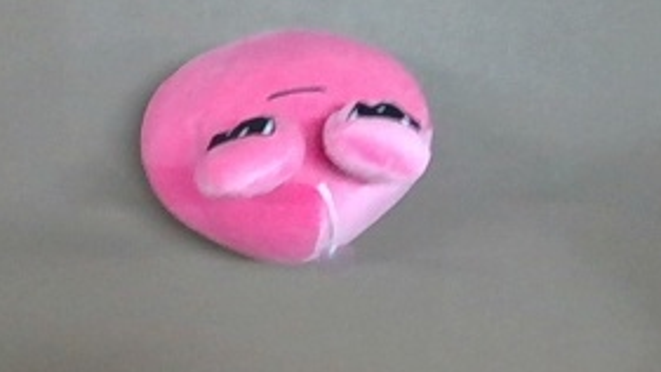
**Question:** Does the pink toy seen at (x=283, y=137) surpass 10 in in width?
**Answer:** No

